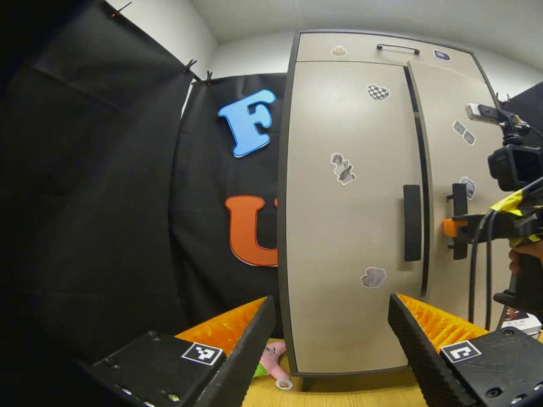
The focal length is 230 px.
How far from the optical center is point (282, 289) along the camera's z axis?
364 millimetres

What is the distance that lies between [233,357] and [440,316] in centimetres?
10.8

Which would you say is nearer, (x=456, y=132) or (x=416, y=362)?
(x=416, y=362)

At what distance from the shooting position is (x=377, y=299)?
1.076 ft

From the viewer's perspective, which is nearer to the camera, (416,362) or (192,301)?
(416,362)

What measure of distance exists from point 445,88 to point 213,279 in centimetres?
97.3

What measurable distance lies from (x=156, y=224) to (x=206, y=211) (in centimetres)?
20.1

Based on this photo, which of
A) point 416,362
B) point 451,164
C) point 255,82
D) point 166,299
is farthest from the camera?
point 255,82

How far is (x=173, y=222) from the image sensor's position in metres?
0.811

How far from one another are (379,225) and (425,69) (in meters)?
0.426

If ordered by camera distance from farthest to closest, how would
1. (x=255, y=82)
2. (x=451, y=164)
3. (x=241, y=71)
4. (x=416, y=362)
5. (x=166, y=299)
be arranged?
(x=241, y=71) → (x=255, y=82) → (x=166, y=299) → (x=451, y=164) → (x=416, y=362)

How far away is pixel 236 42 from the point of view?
1416 millimetres

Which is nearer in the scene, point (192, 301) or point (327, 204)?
point (327, 204)

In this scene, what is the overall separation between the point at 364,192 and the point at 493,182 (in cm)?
28.7

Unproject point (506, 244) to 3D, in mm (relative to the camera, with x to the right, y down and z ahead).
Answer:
(463, 104, 264)

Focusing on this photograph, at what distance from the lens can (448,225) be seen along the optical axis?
28.6 centimetres

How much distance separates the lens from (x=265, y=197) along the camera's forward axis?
0.826m

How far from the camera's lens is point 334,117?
0.370 meters

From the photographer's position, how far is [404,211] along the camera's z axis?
1.003 feet

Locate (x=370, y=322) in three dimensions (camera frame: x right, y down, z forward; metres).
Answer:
(0.161, 0.248, 0.327)

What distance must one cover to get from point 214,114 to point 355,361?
1.065 metres

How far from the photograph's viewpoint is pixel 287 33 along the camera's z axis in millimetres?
1302

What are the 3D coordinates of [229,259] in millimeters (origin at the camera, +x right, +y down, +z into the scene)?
(-162, 228, 805)
